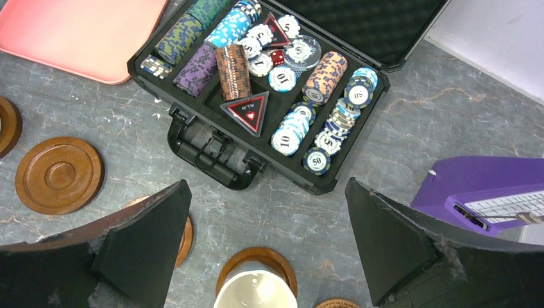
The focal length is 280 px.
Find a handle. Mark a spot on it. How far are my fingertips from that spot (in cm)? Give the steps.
Where the fingertips would meet: at (267, 186), depth ≈ 15.0 cm
Handle: at (235, 181), depth ≈ 39.1 cm
Forward = object depth − fingertip depth = 39.1 − 15.0 = 24.1 cm
Right of the fingertips ≈ -4.8 cm
Down from the fingertips ≈ 2.0 cm
Total distance = √(forward² + right² + down²) = √(24.1² + (-4.8)² + 2.0²) = 24.7 cm
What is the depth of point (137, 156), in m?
0.405
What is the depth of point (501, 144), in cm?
47.1
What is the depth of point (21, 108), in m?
0.405
